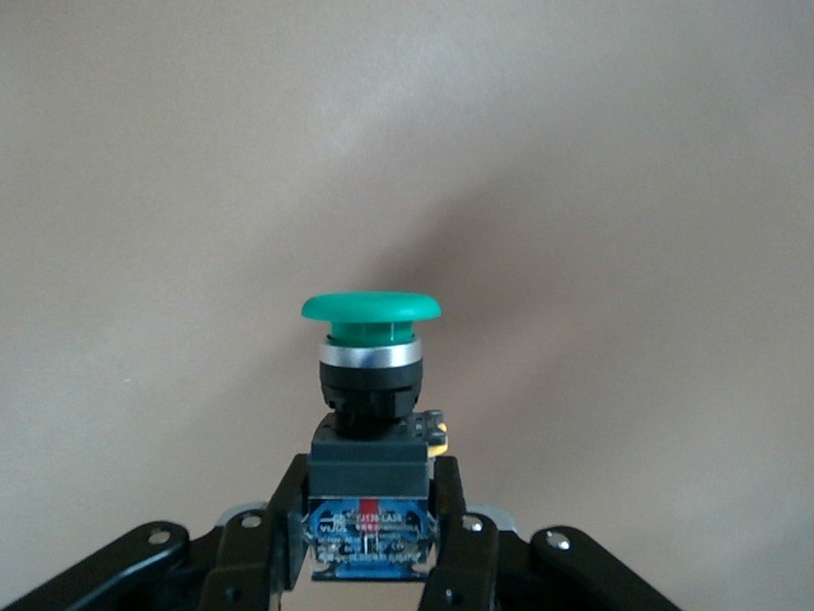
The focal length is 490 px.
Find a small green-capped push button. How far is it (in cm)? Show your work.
Pixel: (365, 318)
Opposite edges: (312, 319), (430, 319)
Apparent size = 430 - 312 = 118 px
Physical size ~ 3.4 cm
Distance from the camera = focal length * physical size / apparent size = 490 * 3.4 / 118 = 14.1 cm
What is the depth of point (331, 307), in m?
0.138
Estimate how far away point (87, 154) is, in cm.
31.2
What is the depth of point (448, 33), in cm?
28.4
